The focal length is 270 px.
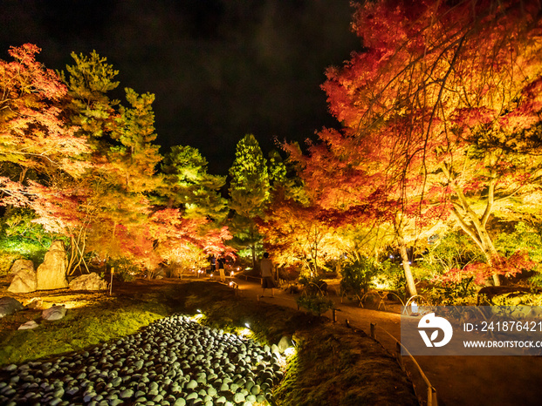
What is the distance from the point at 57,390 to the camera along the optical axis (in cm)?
458

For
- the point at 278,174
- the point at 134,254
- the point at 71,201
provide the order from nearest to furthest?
the point at 71,201, the point at 134,254, the point at 278,174

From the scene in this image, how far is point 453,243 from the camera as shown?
1063 cm

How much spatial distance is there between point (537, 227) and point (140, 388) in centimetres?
906

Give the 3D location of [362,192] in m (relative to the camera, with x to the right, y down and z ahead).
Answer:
(2.69, -0.32, 8.16)

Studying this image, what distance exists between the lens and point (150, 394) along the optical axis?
184 inches

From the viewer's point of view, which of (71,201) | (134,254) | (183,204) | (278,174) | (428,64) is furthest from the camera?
(278,174)

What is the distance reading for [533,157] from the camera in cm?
461

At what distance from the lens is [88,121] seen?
1391 cm

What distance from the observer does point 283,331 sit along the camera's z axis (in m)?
6.44

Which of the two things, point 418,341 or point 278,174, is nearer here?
point 418,341

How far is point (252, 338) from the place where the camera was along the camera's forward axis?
705 centimetres

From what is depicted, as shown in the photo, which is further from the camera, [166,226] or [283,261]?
[166,226]

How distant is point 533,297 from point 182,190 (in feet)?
55.6

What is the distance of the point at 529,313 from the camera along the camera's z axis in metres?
5.19

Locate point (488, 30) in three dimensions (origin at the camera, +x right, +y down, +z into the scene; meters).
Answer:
(1.91, -1.52, 2.47)

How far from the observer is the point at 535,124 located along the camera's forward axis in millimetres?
4468

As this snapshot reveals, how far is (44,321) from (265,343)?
5593 millimetres

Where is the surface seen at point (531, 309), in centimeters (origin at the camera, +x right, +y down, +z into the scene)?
(482, 198, 523)

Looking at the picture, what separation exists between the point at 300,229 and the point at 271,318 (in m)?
3.84

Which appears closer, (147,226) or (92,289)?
(92,289)

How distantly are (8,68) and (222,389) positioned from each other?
11.5 metres

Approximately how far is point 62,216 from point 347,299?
1076 cm
